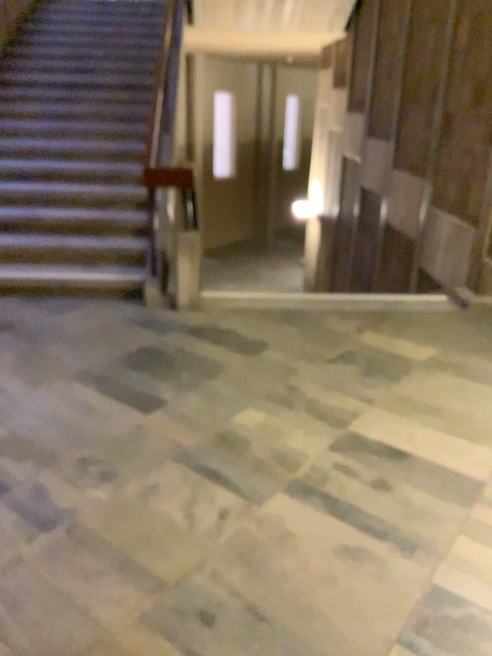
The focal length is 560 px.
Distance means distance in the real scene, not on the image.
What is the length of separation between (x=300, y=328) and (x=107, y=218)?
197 centimetres

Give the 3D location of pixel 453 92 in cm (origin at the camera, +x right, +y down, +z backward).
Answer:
(170, -186, -453)

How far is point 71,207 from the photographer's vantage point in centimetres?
463

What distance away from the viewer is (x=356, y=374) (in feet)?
9.82

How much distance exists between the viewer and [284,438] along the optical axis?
2.41m

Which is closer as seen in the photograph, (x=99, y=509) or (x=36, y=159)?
(x=99, y=509)

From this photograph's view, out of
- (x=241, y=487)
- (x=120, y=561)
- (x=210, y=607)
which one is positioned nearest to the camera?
(x=210, y=607)

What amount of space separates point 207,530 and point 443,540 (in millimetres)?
787

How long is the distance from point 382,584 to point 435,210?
12.5 feet

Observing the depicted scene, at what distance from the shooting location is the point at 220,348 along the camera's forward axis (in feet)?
10.8

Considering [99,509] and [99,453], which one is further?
[99,453]

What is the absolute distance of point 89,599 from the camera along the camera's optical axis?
1598mm

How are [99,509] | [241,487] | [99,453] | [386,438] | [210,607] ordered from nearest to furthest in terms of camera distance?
[210,607]
[99,509]
[241,487]
[99,453]
[386,438]

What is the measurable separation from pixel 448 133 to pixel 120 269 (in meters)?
2.90

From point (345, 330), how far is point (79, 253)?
83.4 inches

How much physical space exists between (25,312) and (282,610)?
2.81 m

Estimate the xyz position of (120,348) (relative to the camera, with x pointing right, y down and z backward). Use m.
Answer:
(-0.72, 0.16, -3.22)

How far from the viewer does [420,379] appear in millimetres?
2963

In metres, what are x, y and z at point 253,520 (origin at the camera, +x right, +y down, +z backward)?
(0.03, 0.69, -1.92)

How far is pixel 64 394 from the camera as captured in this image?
269cm

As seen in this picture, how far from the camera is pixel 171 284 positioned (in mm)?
3781

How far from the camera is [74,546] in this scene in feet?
5.83

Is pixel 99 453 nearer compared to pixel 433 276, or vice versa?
pixel 99 453
